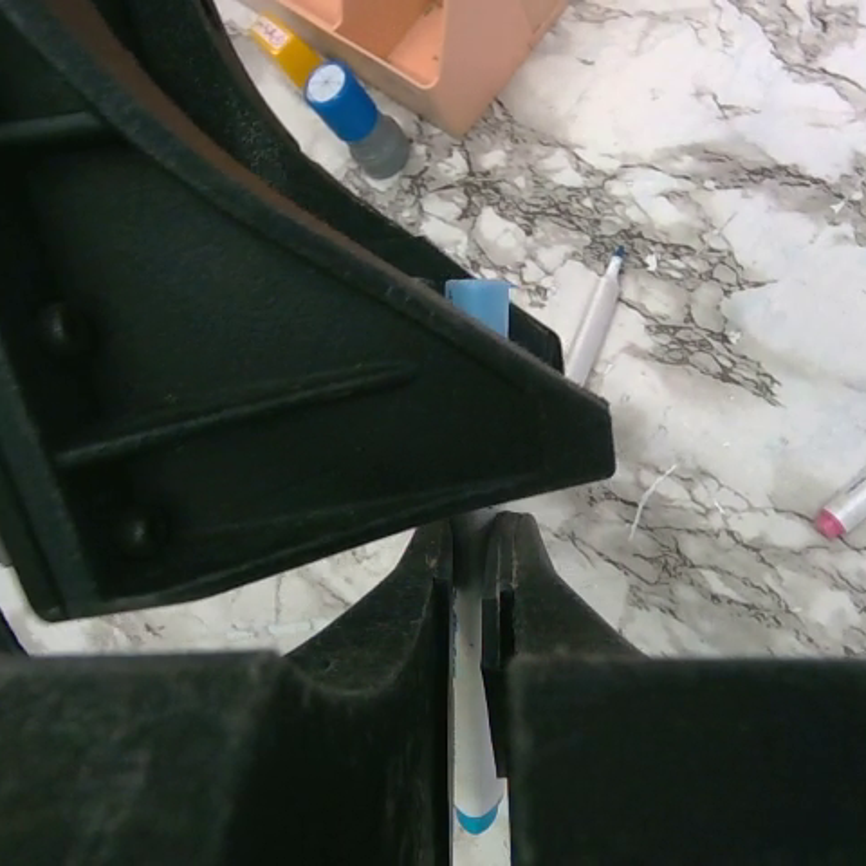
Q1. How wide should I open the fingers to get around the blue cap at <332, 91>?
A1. I'd put it at 26 mm.

